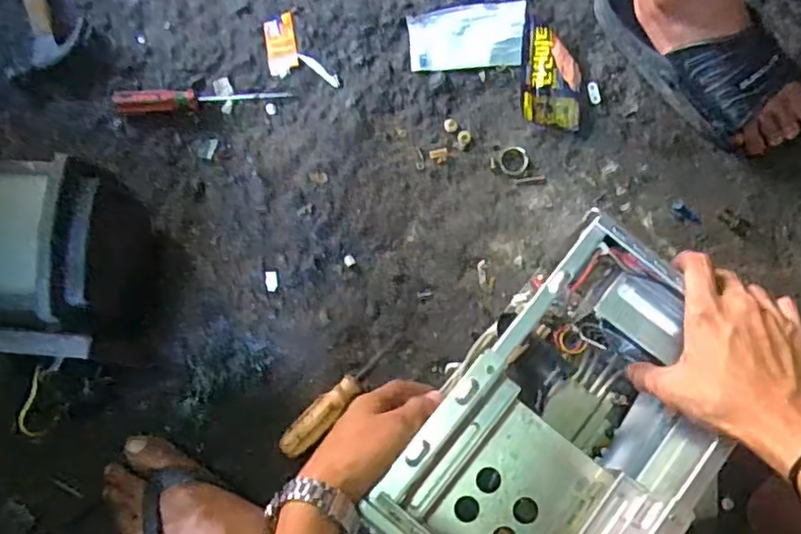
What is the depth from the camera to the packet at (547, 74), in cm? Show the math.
Opposite edges: (547, 25), (541, 126)
Physical size across the view ≈ 11.1 cm
Apparent size = sqrt((547 - 541)^2 + (126 - 25)^2) = 101 px
Focal length ≈ 630 px
Depth = focal length * physical size / apparent size = 630 * 11.1 / 101 = 69.2 cm
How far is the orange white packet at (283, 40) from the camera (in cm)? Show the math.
Opposite edges: (277, 17), (284, 76)
Physical size across the view ≈ 6.6 cm
Apparent size = sqrt((284 - 277)^2 + (76 - 17)^2) = 59 px
Depth = focal length * physical size / apparent size = 630 * 6.6 / 59 = 70.5 cm
